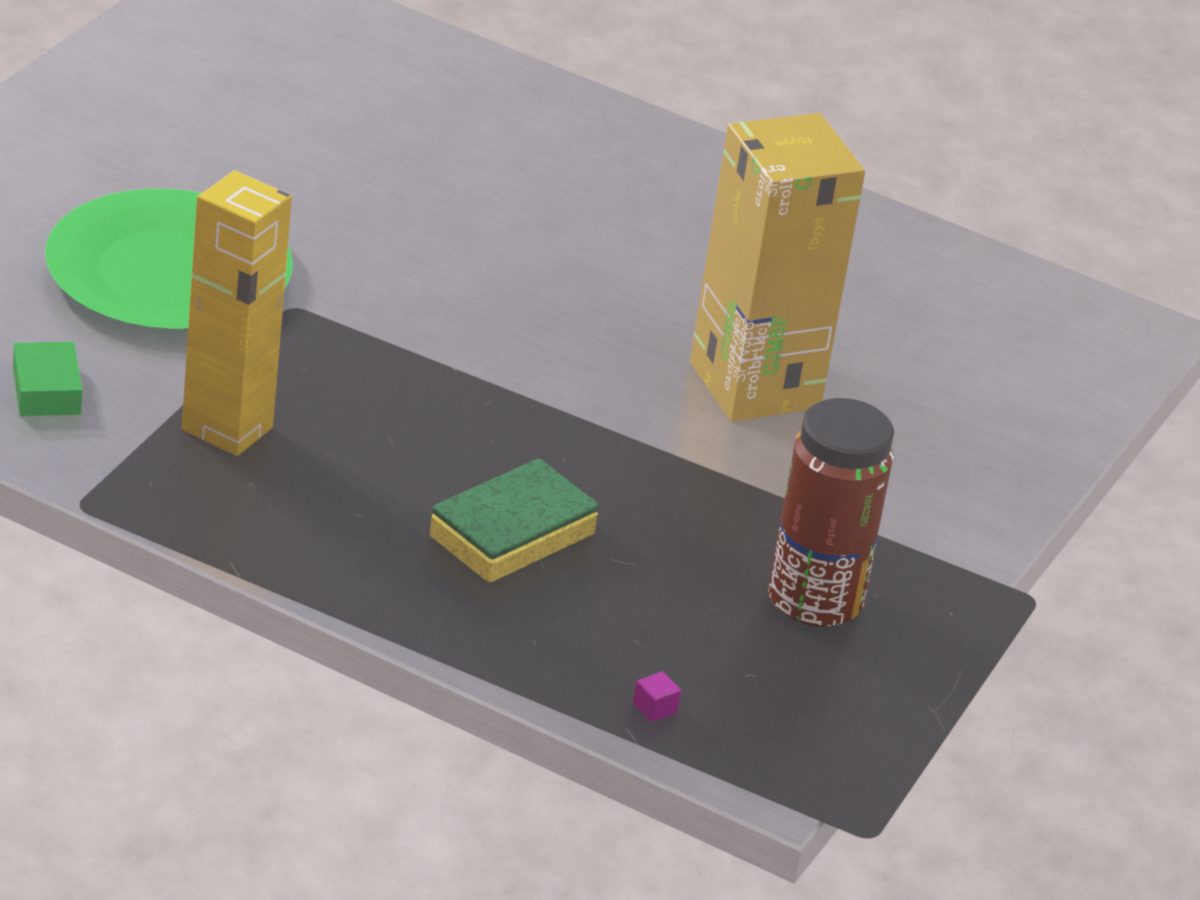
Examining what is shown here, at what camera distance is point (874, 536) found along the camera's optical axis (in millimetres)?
2406

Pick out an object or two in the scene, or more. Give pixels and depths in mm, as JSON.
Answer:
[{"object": "sponge", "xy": [513, 520], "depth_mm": 2446}, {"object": "jar", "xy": [832, 512], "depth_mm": 2376}]

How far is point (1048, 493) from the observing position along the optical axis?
2577 millimetres

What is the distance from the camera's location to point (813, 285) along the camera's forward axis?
8.374ft

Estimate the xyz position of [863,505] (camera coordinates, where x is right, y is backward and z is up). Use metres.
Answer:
(0.160, -2.376, -0.034)

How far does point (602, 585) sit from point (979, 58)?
2361 mm

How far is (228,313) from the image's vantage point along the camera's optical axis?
2.447 m

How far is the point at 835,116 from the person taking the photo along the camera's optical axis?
14.928 feet

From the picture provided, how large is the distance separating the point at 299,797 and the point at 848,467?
1.264m

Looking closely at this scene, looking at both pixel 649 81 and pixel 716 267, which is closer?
pixel 716 267

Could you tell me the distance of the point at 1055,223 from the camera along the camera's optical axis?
442.1 cm

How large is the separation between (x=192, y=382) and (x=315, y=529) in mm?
129

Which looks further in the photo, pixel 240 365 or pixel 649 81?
pixel 649 81

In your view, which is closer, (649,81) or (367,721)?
(367,721)

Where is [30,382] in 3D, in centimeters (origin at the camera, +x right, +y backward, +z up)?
(-36.5, -251.1, 4.3)

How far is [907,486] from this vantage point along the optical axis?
8.416 ft

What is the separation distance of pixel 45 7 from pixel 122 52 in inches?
66.89

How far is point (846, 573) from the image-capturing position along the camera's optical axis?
240.7cm
